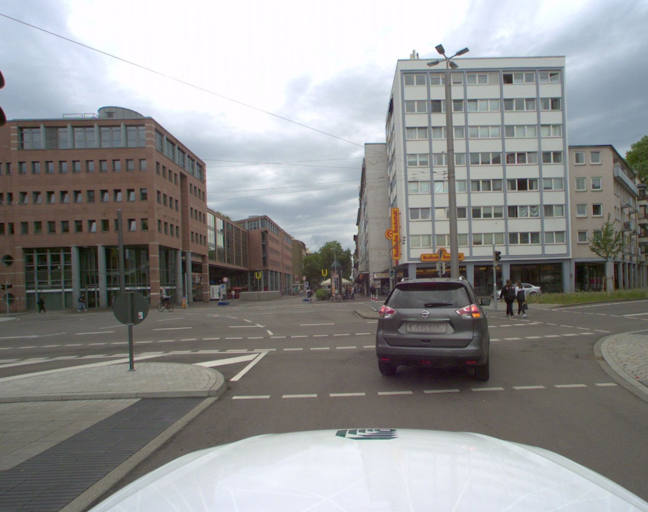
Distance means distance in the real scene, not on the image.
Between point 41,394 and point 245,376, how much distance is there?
2835mm

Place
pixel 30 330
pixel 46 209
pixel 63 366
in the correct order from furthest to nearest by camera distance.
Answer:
pixel 46 209, pixel 30 330, pixel 63 366

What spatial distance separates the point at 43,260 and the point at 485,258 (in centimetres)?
5035

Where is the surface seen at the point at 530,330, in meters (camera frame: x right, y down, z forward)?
(6.87, 2.42, 11.45)

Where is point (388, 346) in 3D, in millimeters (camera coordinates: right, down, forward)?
(1018, 1390, 5559)

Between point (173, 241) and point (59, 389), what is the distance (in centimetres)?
4260

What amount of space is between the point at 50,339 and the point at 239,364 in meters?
10.7

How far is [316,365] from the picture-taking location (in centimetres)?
729

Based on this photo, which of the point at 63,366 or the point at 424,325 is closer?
the point at 424,325

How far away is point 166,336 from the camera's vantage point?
13.2 meters

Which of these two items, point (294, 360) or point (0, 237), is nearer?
point (294, 360)

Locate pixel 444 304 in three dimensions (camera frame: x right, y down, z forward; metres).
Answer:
(1.80, 0.72, 5.31)

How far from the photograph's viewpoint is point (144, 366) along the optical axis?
281 inches

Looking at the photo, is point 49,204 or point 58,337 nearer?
point 58,337

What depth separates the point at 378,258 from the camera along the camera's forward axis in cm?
5256

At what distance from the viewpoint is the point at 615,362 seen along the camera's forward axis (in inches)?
258

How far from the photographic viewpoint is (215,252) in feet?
248

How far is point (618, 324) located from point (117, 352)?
16.2 metres

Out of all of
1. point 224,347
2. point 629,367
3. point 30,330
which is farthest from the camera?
point 30,330

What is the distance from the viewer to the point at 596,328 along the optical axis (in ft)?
37.8

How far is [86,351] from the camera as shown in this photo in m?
10.7

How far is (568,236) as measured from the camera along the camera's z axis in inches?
1451

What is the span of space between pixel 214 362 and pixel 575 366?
7.14m
